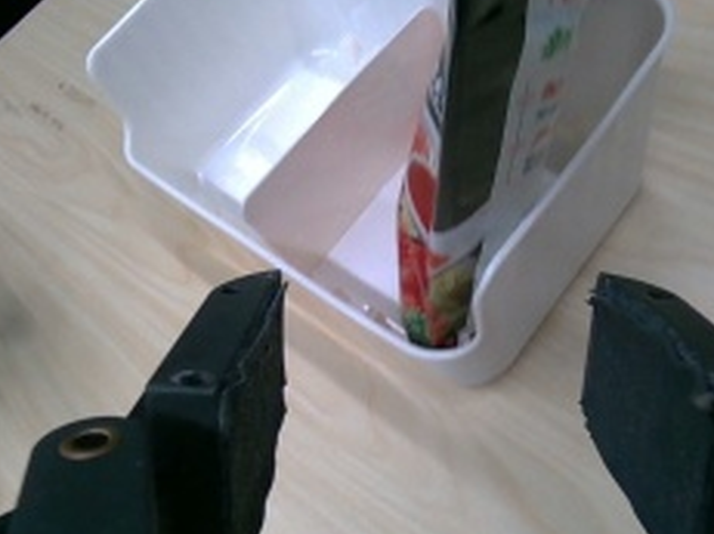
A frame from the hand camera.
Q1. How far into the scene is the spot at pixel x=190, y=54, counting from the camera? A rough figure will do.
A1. Approximately 35 cm.

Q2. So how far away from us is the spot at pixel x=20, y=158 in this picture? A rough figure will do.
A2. Its depth is about 46 cm.

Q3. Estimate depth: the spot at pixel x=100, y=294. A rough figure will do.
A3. Roughly 37 cm.

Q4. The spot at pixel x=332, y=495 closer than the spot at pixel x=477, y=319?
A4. No.

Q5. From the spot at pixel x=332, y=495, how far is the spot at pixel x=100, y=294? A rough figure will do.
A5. Estimated: 18 cm.

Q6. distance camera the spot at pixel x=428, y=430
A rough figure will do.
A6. Around 27 cm.

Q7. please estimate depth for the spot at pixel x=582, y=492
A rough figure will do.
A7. Looks like 24 cm.

